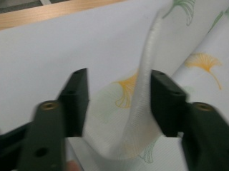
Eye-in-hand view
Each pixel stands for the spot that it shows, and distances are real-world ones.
A straight line from the point at (24,110) to the point at (103,8) would be 18.8 cm long.
A straight line from the point at (37,54) to the point at (182,73) would be 17.6 cm long.
A straight line from the point at (73,147) to the point at (189,87) would be 14.5 cm long.
The z-distance from the camera to the point at (182,73) is 19.8 cm.
The camera depth at the point at (24,110) is 13.9 cm.
The distance between the lens and the point at (189,87) is 18.6 cm.
The point at (73,147) sits 13.4 cm from the camera.
